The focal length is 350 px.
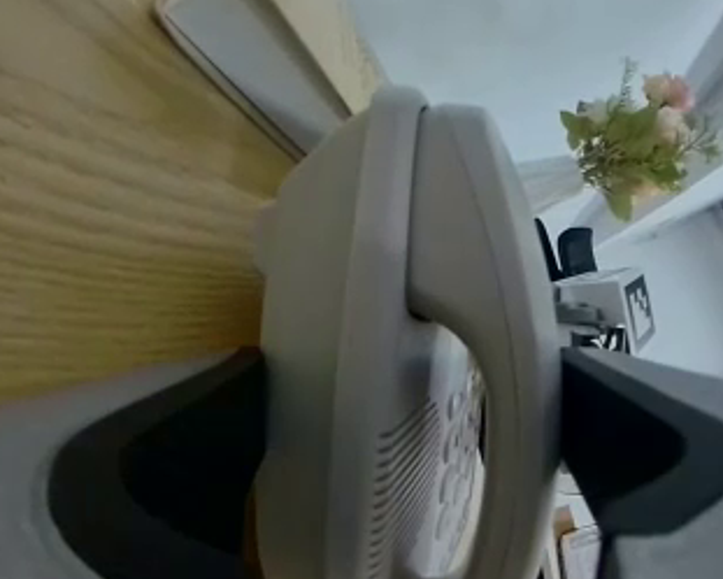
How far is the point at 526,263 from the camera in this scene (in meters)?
0.063

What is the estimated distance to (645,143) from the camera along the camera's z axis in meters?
0.259

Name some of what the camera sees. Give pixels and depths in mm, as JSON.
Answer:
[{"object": "handset", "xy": [505, 301], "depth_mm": 63}]

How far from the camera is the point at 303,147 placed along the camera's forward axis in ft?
0.636

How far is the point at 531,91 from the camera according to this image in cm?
43.6

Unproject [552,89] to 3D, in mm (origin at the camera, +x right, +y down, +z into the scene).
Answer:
(299, -306, 436)

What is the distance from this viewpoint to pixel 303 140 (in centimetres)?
18.8

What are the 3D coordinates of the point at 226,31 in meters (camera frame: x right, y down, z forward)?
(-0.060, -0.099, 0.115)

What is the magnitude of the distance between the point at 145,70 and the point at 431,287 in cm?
12.9

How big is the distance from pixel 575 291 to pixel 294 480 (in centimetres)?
24.0

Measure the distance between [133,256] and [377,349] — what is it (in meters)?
0.084

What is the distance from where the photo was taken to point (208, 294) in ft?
0.431

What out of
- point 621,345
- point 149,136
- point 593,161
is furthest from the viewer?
point 593,161

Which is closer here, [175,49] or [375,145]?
[375,145]

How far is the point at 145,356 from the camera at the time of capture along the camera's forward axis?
10.5cm

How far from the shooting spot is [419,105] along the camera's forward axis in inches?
2.89

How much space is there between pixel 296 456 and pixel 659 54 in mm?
699

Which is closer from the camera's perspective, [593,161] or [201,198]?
[201,198]
